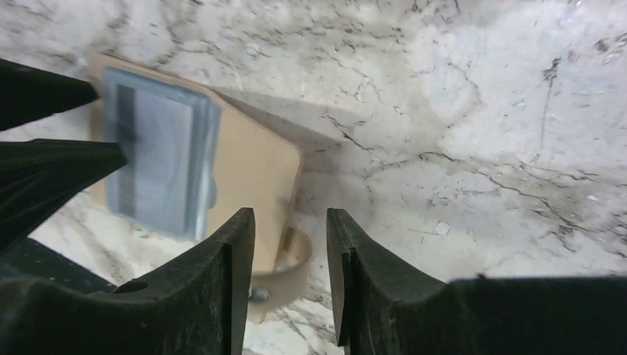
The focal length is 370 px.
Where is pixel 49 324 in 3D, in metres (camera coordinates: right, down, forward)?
(-0.026, 0.014, 0.035)

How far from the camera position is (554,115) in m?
0.151

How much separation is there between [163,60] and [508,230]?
0.200 metres

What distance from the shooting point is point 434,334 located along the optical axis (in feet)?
0.144

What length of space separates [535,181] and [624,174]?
0.104 ft

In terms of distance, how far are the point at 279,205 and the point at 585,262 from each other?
0.479 feet

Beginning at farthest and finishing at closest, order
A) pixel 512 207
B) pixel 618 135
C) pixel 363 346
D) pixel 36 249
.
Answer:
pixel 36 249
pixel 512 207
pixel 618 135
pixel 363 346

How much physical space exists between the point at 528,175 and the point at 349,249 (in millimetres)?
108

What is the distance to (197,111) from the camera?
0.644 ft

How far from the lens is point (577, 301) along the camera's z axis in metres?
0.033

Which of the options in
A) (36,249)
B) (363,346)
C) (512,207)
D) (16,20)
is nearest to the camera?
(363,346)

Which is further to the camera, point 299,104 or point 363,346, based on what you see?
point 299,104

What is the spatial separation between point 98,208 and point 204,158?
120 millimetres

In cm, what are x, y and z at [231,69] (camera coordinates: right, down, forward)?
(-4.3, -5.7, 19.0)

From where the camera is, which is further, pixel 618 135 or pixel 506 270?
pixel 506 270

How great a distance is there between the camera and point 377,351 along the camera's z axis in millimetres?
62

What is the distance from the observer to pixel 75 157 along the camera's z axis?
0.558 feet

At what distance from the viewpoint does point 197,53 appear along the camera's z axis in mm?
193

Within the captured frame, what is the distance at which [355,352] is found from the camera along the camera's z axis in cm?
8.6

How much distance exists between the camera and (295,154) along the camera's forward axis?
0.185 metres

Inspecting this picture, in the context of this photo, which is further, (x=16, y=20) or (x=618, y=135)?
(x=16, y=20)

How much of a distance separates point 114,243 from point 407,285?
10.46 inches

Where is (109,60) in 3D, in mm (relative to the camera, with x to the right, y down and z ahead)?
(-121, -69, 213)
